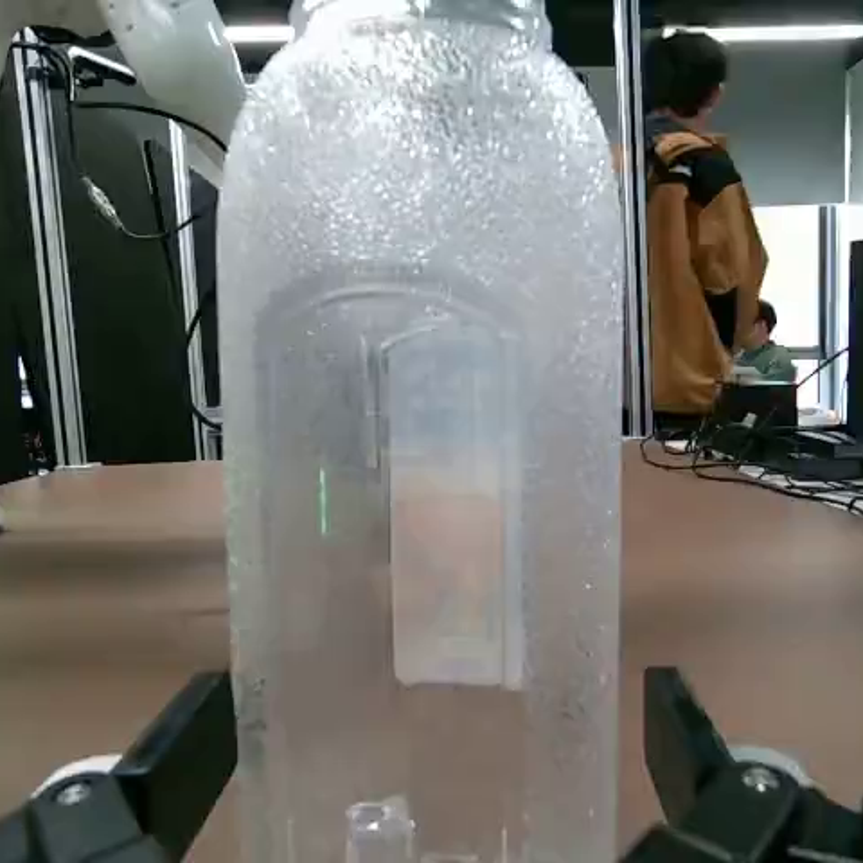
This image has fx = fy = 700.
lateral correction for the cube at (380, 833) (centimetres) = 1 left
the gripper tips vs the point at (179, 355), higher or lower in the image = lower
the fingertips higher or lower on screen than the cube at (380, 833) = higher
